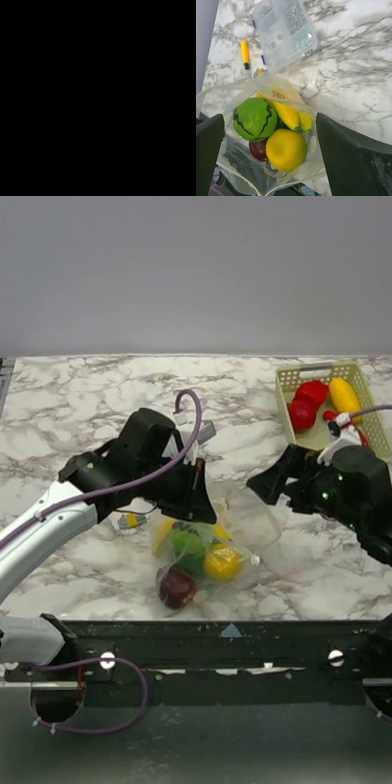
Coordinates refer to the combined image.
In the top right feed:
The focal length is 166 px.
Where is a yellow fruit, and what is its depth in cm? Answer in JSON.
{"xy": [286, 150], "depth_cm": 26.7}
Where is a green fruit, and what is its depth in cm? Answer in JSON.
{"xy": [255, 118], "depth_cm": 27.1}
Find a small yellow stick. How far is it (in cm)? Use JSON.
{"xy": [244, 50], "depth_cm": 51.1}
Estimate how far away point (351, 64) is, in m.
0.314
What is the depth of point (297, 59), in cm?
36.7
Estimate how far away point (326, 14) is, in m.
0.358
